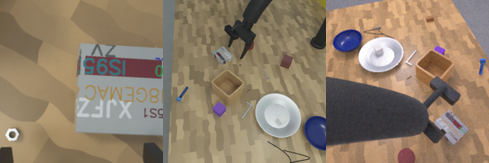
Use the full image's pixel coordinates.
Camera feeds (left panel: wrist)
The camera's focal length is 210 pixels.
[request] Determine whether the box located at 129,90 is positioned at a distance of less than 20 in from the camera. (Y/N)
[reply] Y.
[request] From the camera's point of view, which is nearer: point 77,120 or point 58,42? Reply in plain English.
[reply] Point 77,120 is nearer.
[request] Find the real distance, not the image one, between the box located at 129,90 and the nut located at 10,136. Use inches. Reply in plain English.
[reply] approx 4.2 in
